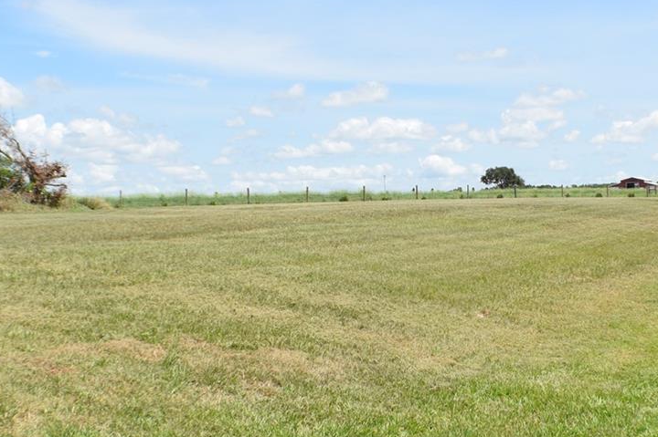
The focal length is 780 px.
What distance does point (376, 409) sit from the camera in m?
6.88

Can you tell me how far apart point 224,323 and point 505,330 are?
12.9 feet

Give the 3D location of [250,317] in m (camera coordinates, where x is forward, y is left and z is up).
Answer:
(9.44, 0.89, -1.18)

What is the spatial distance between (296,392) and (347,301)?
12.6ft

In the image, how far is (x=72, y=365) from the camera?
6.98 m

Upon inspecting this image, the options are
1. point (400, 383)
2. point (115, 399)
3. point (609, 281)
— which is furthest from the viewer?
point (609, 281)

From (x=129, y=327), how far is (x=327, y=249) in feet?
24.4

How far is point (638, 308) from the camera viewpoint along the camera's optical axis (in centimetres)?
1269

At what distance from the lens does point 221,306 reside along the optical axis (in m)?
9.75

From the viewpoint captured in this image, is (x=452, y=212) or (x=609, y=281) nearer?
(x=609, y=281)

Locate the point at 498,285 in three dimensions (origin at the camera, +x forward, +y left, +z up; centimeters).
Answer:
(1345, -299, -118)

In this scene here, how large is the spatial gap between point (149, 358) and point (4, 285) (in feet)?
10.1

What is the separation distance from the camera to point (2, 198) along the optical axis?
32.0m

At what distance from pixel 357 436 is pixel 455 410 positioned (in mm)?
1222

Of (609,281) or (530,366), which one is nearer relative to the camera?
(530,366)

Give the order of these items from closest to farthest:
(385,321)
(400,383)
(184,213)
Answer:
(400,383) < (385,321) < (184,213)

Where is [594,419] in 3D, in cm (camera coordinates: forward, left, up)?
(669, -238, -180)

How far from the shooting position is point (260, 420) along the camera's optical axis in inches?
248

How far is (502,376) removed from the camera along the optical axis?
819cm

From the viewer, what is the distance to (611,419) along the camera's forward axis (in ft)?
21.9

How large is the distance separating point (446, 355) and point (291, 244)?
24.0 ft

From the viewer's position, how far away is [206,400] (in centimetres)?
656
